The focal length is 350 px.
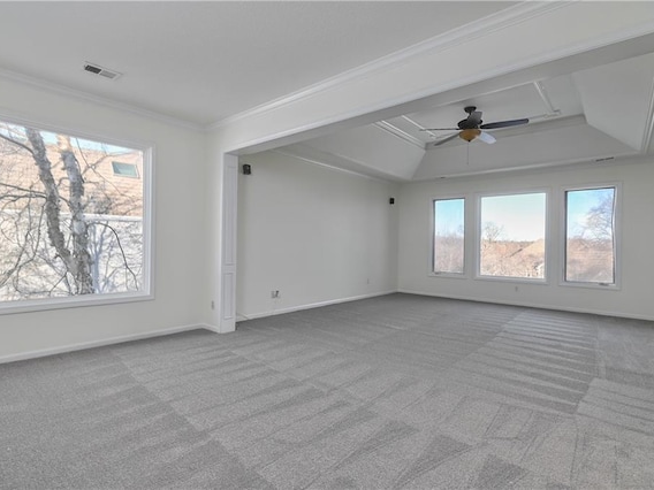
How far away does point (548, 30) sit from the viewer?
91.6 inches

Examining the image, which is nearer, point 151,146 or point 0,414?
point 0,414

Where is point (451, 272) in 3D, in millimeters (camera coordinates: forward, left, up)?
(8114, -2806, -611)

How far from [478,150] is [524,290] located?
2906 millimetres

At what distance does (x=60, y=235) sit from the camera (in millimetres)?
3674

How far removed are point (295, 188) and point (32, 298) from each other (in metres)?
3.90

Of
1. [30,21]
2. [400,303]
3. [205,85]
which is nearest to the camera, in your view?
[30,21]

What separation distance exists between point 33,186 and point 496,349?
209 inches

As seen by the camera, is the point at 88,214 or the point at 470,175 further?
the point at 470,175

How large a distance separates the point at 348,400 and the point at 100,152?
3.77 meters

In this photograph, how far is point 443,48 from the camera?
2.75m

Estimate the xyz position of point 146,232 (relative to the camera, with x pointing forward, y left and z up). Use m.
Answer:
(4.29, 2.24, 0.15)

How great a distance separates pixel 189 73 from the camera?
3.27 metres

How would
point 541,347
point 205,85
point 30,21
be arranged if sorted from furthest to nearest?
point 541,347 → point 205,85 → point 30,21

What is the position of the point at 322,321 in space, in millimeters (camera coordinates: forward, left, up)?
(5354, 68, -1158)

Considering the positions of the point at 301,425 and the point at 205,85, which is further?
the point at 205,85

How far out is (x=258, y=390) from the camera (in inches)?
111

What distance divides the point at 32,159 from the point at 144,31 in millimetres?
1983

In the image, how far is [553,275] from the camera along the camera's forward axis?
22.5 feet

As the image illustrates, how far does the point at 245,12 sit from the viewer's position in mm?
2410

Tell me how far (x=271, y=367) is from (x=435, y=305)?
4505mm

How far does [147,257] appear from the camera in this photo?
4.28 m

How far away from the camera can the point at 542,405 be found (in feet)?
9.00
